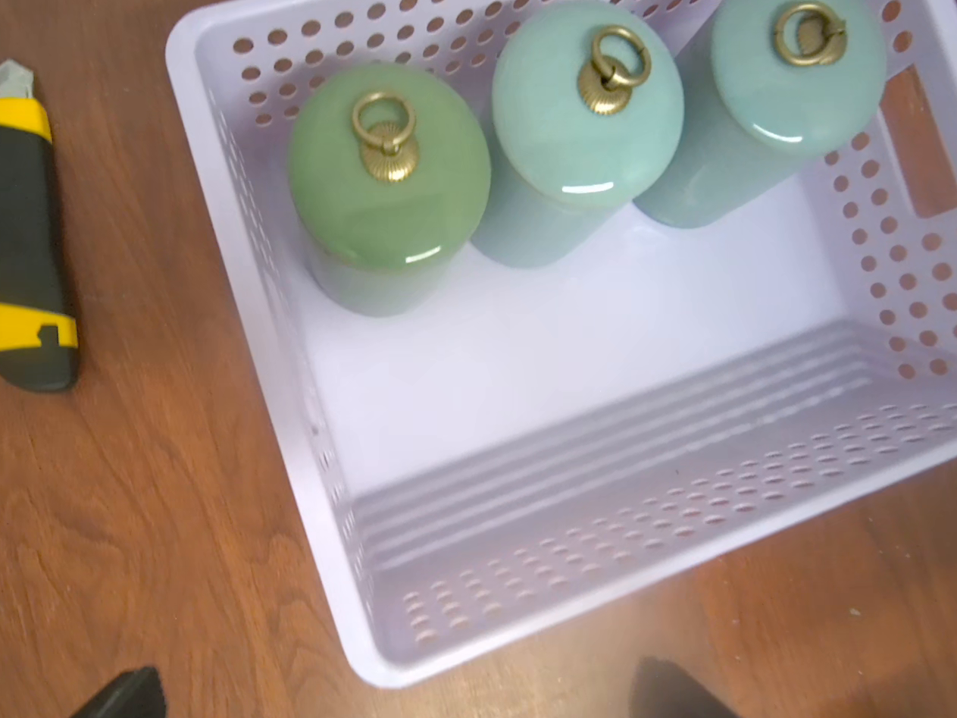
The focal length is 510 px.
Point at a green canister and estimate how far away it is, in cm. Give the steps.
Location: (390, 151)
Edge pixels: (297, 211), (489, 160)
Size in pixels = √((489 − 297)² + (211 − 160)²) = 199 px
Physical size ≈ 7.7 cm
Depth = focal length × physical size ÷ size in pixels = 510 × 7.7 ÷ 199 = 19.7 cm
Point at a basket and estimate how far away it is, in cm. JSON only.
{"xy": [546, 439], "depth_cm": 28.1}
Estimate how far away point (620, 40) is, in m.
0.200
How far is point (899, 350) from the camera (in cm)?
28.0
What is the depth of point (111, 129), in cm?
27.4
